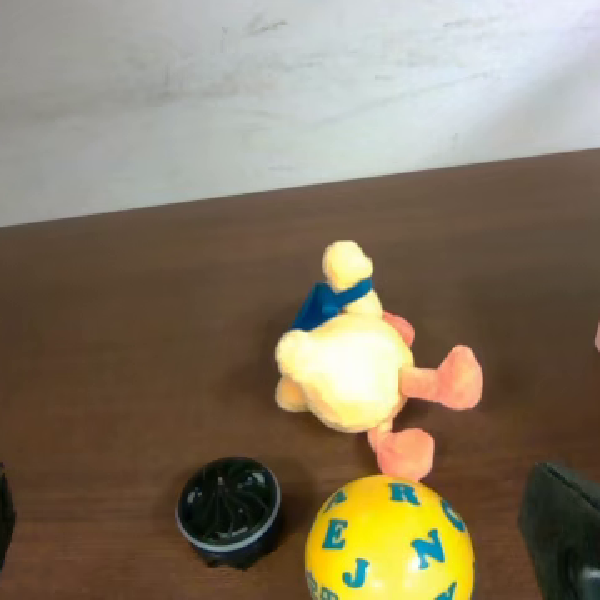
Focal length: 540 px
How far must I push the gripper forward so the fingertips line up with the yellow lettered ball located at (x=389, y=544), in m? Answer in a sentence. The forward distance from the fingertips along the approach axis to the yellow lettered ball located at (x=389, y=544) is 0.074 meters.
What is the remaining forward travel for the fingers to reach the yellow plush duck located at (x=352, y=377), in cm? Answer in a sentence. Along where the gripper points, the separation between its tips and the yellow plush duck located at (x=352, y=377) is 16.8 centimeters.
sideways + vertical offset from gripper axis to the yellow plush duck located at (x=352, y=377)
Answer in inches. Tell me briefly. The gripper should go 1.7 inches right and 3.5 inches down.
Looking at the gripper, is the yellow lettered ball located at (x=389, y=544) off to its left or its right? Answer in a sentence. The side of the gripper that the yellow lettered ball located at (x=389, y=544) is on is the right.
